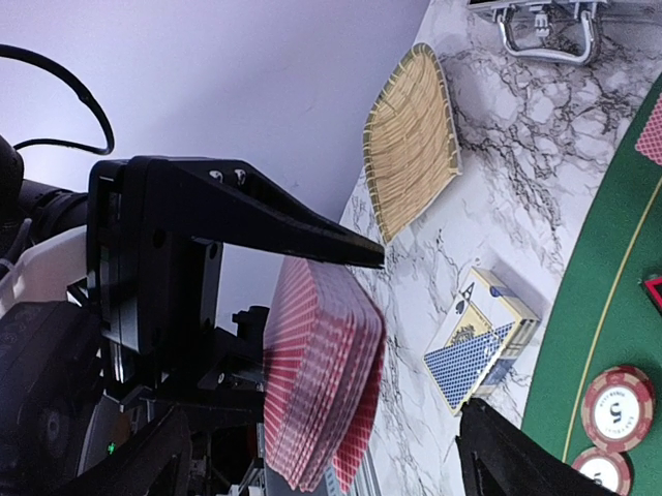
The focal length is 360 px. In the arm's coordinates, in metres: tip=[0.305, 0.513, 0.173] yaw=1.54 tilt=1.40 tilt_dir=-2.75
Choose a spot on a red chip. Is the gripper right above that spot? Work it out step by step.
Red chip: at (612, 415)
Spot straight below the gripper: (326, 425)
Error right in the picture ~ 0.016 m
Error up in the picture ~ -0.011 m, ignoring height (the point only appears above the landing spot because of the viewpoint)
Picture right, in the arm's axes = (cos(yaw), sin(yaw)) = (cos(1.54), sin(1.54)) = (0.031, 1.000)
Picture up, in the arm's axes = (-sin(yaw), cos(yaw)) = (-1.000, 0.031)
Move = error right * picture right + error up * picture up = 0.016 * (0.031, 1.000) + (-0.011) * (-1.000, 0.031) = (0.011, 0.016) m
Target = tip + move = (0.305, 0.513) + (0.011, 0.016) = (0.316, 0.529) m
Distance to move = sqrt(0.011**2 + 0.016**2) = 0.019 m
Lined up (within 0.02 m)? 0.019 < 0.02, so yes
